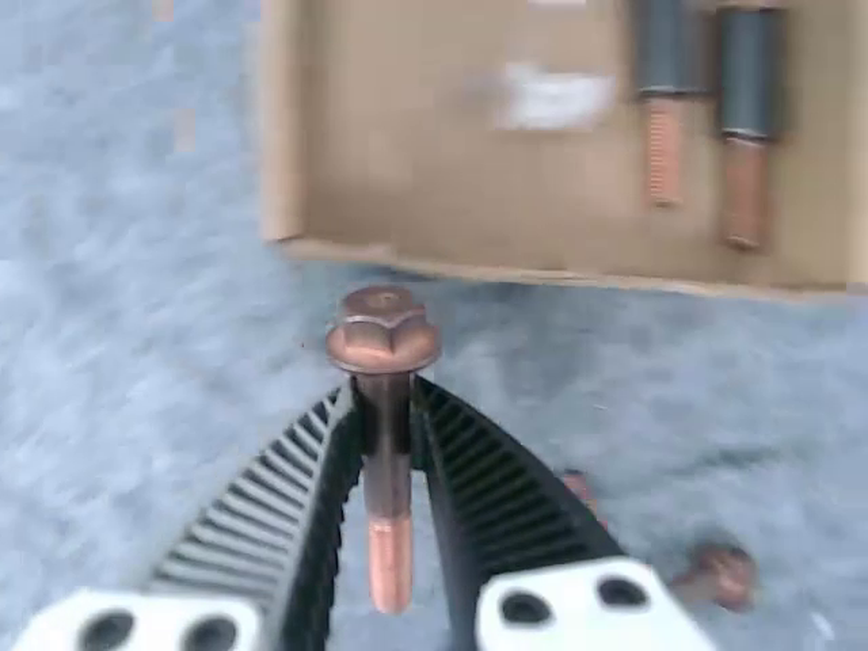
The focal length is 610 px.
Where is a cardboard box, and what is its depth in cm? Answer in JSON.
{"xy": [393, 166], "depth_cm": 19.3}
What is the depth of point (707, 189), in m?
0.196
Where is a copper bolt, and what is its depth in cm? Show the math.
Location: (661, 109)
Endpoints: (663, 98), (663, 205)
Apparent size = 205 − 98 = 107 px
Real size ≈ 3.2 cm
Distance from the camera = focal length × real size ÷ apparent size = 610 × 3.2 ÷ 107 = 18.2 cm
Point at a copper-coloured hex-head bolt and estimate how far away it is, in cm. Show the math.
Location: (722, 577)
Endpoints: (690, 570), (755, 582)
Apparent size = √((755 − 690)² + (582 − 570)²) = 66 px
Real size ≈ 2.0 cm
Distance from the camera = focal length × real size ÷ apparent size = 610 × 2.0 ÷ 66 = 18.5 cm
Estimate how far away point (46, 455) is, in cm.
18.5
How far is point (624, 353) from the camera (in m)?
0.188
